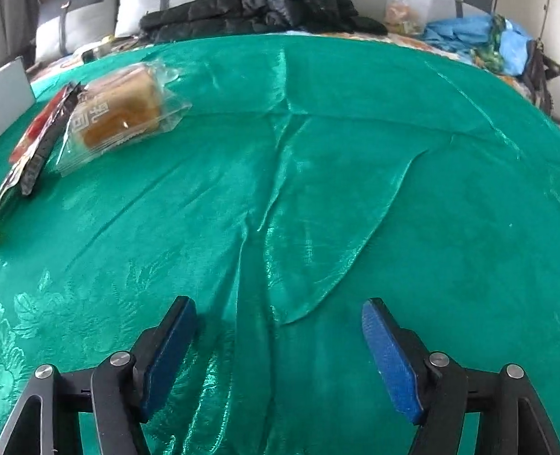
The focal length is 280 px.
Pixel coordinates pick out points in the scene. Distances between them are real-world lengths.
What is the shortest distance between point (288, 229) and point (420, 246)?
0.072 meters

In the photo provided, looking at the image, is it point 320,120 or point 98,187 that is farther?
point 320,120

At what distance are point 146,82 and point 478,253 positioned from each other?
260mm

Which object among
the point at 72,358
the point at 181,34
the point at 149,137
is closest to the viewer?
the point at 72,358

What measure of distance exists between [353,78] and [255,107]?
13.3 cm

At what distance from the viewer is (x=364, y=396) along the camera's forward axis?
0.094 m

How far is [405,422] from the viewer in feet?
0.280

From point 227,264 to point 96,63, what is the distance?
1.897 ft

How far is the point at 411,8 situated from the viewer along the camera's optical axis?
0.788 meters

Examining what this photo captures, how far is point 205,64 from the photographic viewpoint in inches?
12.67

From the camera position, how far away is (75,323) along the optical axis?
0.109 m

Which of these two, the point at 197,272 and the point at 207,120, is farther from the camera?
the point at 207,120

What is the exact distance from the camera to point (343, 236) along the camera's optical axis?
14.3cm

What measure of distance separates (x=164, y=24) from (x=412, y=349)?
1.064 metres

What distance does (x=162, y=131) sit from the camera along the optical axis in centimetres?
20.9

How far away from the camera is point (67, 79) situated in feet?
1.241

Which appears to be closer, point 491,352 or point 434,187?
point 491,352

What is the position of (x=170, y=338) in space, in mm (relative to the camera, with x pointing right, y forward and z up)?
(-36, 84, -37)

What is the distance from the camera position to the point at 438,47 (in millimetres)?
772

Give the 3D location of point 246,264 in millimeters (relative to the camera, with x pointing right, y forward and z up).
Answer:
(-16, 133, -17)

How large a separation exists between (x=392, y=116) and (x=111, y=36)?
1308 millimetres

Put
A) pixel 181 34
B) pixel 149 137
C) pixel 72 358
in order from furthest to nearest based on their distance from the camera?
pixel 181 34 → pixel 149 137 → pixel 72 358

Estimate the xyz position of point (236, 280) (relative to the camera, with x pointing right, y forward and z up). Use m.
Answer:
(-0.020, 0.127, -0.024)
